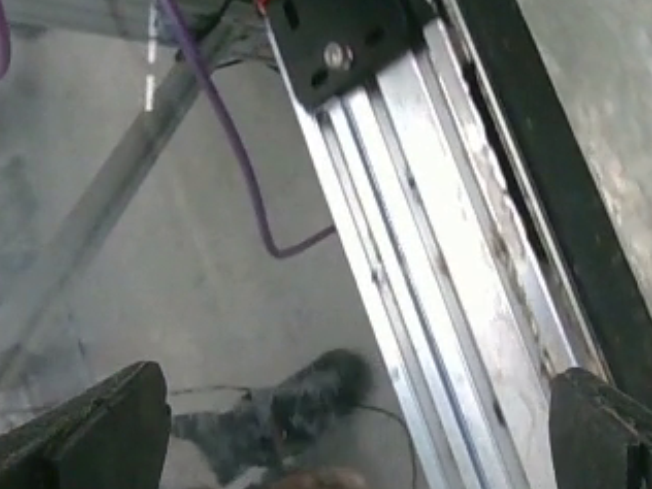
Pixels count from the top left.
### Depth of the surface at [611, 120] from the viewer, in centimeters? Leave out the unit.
29.7

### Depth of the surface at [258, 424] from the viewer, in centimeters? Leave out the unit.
43.9

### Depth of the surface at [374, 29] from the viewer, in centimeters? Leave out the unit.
35.6

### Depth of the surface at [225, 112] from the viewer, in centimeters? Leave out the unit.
44.1

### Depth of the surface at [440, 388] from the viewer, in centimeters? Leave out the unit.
34.8

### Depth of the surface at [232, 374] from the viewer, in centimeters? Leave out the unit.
45.0

